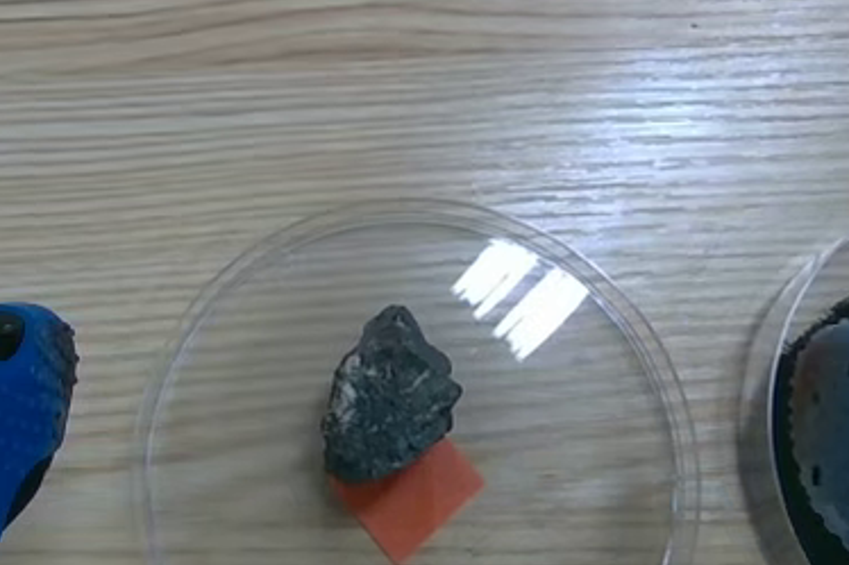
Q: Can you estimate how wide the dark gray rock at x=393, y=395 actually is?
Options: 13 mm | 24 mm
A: 24 mm
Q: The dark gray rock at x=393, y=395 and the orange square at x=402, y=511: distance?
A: 25 mm
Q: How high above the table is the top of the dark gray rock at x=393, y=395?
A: 18 mm
